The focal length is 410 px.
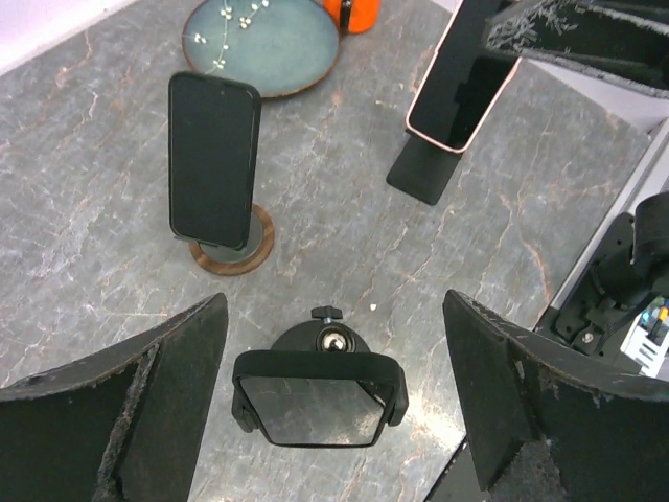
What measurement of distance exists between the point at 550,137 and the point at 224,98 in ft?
1.48

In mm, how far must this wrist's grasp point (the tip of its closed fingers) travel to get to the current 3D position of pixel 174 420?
66

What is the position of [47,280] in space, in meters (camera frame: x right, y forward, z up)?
(-0.304, 0.421, -0.029)

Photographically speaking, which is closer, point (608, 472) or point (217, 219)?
point (608, 472)

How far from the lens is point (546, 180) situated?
1.741ft

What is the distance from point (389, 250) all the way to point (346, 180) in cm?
10.4

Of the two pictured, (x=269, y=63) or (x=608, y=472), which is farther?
(x=269, y=63)

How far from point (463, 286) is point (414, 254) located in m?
0.07

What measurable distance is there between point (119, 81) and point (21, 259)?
0.26 meters

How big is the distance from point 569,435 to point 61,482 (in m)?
0.08

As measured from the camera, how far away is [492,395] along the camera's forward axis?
103mm

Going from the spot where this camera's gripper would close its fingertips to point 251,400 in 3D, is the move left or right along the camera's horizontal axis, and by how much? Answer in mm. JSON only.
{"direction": "left", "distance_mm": 41}

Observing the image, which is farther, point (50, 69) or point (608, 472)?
point (50, 69)

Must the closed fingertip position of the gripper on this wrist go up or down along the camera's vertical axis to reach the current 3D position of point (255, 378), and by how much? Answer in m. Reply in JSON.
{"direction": "down", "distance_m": 0.034}

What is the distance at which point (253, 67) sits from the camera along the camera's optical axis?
0.55 metres

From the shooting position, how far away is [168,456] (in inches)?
3.87

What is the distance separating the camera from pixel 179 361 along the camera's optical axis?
10.5cm

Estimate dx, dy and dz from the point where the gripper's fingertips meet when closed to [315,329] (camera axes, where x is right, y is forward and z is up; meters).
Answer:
(-0.024, 0.261, -0.059)

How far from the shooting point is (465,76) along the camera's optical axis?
404mm

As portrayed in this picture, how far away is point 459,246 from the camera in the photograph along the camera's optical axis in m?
0.48

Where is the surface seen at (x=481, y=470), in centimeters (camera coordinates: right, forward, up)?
(3.9, 11.2, -6.0)

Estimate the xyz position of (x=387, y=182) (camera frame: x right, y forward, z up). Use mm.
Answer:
(58, 506, 86)

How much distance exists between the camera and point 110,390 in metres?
0.07

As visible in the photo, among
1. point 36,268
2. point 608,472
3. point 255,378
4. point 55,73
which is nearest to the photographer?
point 608,472

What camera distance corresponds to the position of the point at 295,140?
519mm

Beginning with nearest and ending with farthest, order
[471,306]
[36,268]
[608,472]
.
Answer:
[608,472] → [471,306] → [36,268]

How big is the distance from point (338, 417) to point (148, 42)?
57.7 cm
